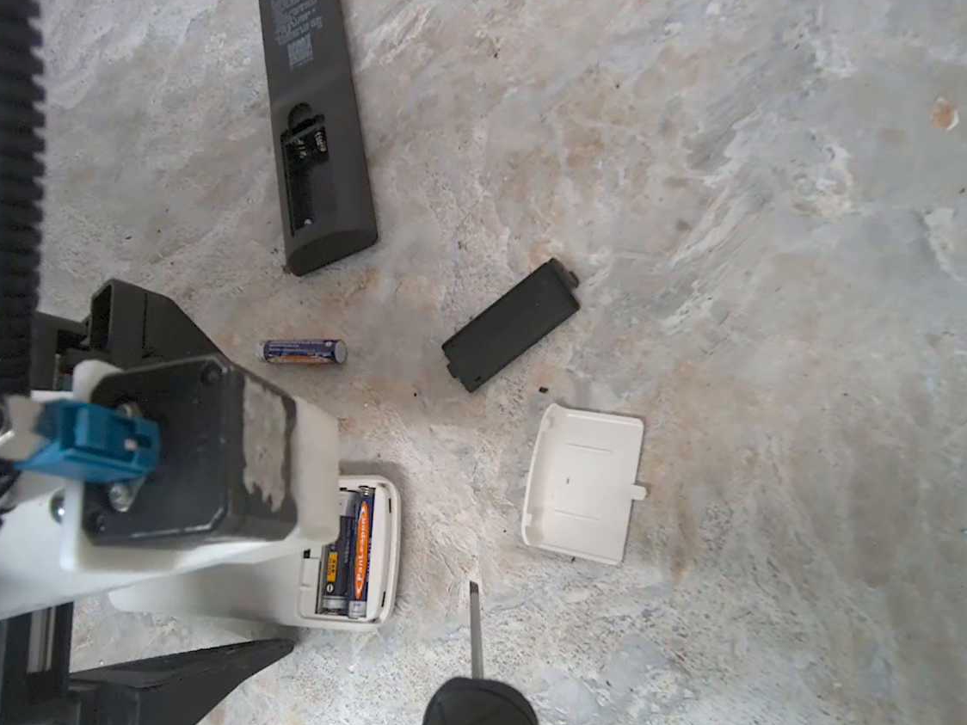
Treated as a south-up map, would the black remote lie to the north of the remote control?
no
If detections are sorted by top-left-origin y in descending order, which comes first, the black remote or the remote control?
the remote control
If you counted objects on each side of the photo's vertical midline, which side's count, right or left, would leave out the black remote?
right
